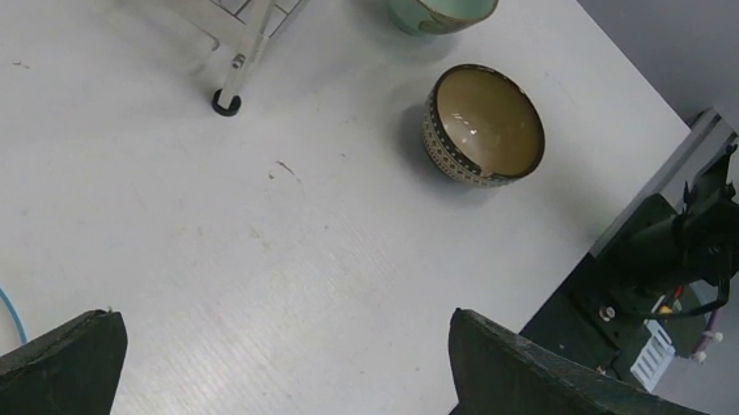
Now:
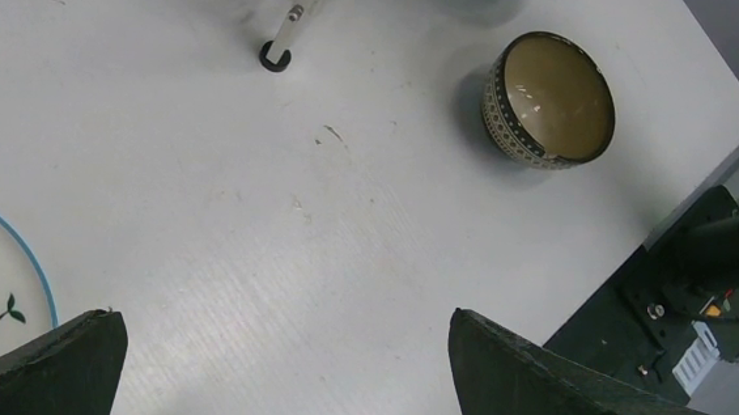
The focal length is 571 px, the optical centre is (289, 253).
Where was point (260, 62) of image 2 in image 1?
[213, 108]
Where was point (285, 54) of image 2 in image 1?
[235, 99]
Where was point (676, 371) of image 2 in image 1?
[635, 369]
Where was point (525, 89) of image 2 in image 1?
[461, 117]
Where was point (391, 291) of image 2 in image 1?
[350, 309]
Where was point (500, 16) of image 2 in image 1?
[433, 53]
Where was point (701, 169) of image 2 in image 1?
[635, 178]
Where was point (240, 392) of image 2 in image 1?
[210, 413]
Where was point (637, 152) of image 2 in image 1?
[570, 166]
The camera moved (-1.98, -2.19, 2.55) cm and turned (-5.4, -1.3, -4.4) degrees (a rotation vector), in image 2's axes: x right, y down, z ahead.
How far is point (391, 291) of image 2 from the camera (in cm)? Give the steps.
Match in image 1: (350, 309)
Lens distortion: small
Corrected for the turn = (350, 309) rotated by (5.4, 1.3, 4.4) degrees = (360, 260)
Disparity in x = 360 - 391 = -31 px
Pixels from centre = 360 - 289 = 71 px
Depth = (focal length * move right - pixels from centre * move ahead) / disparity = (571 * (-1.98) - 71 * 2.55) / (-31) = (-1130.58 - 181.05) / (-31) = -1311.63 / (-31) = 42.3 cm
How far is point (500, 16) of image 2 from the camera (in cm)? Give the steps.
Match in image 1: (433, 53)
Lens distortion: small
Corrected for the turn = (433, 53) rotated by (5.4, 1.3, 4.4) degrees = (470, 2)
Disparity in x = 470 - 500 = -30 px
Pixels from centre = 470 - 289 = 181 px
Depth = (focal length * move right - pixels from centre * move ahead) / disparity = (571 * (-1.98) - 181 * 2.55) / (-30) = (-1130.58 - 461.55) / (-30) = -1592.13 / (-30) = 53.1 cm
